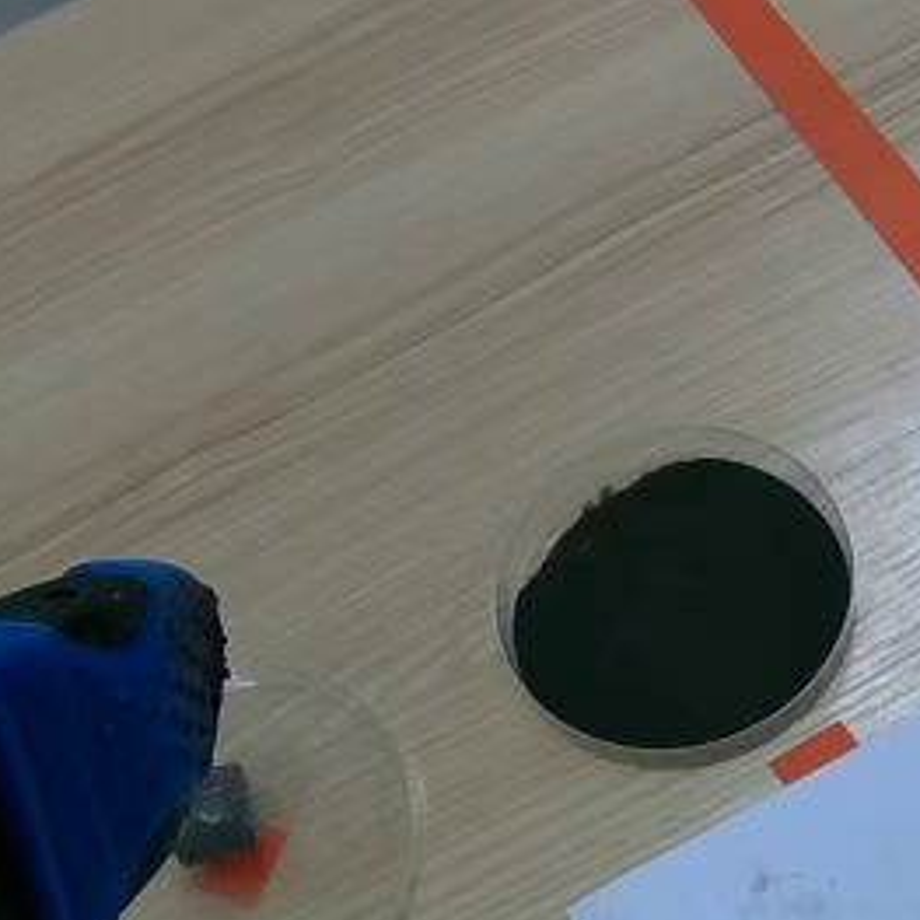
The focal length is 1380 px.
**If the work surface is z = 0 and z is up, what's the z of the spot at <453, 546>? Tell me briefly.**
It's 0.0 inches up.

